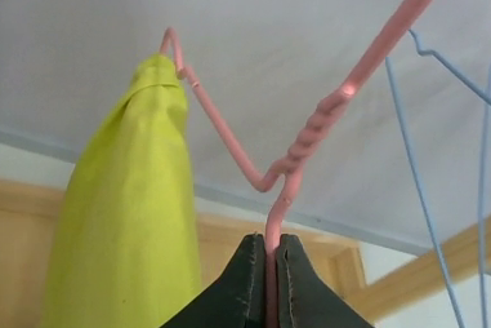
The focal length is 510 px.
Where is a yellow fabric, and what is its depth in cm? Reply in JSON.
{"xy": [123, 271], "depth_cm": 23.9}
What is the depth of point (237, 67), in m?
0.62
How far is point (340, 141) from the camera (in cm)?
72.5
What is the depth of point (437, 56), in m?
0.60
